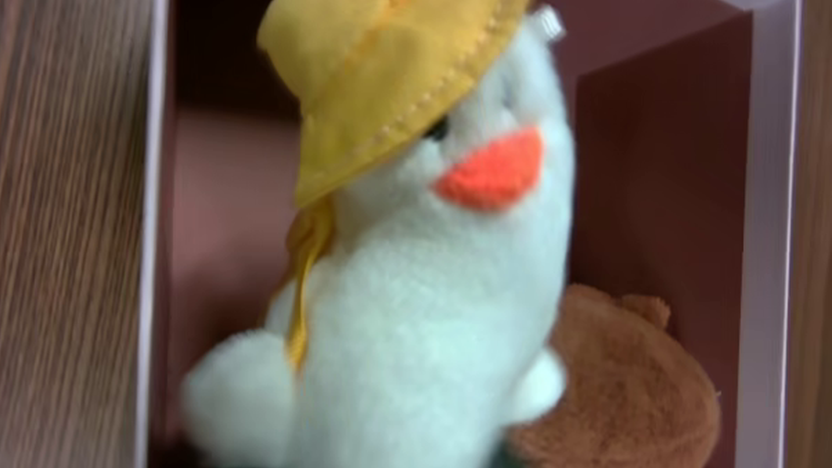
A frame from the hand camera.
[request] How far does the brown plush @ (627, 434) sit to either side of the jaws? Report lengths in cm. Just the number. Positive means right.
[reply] +6.9
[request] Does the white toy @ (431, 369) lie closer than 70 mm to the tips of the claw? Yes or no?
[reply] Yes
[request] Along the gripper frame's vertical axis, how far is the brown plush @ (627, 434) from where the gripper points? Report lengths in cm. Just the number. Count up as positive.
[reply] -3.3
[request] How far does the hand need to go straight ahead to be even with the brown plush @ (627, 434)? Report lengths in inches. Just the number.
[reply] 0.8
